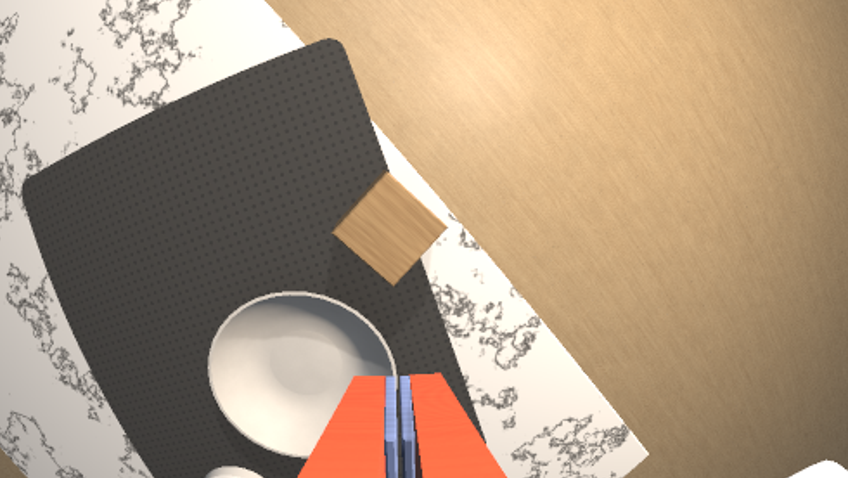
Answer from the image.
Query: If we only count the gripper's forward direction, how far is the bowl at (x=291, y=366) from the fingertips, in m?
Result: 0.302m
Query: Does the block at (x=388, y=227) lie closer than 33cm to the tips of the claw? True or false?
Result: true
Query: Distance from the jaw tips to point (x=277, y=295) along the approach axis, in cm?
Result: 26.3cm
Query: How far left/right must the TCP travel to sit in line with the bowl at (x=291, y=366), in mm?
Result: 97mm to the left
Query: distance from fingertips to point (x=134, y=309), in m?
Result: 0.407m
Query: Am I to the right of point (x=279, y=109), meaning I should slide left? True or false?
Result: true
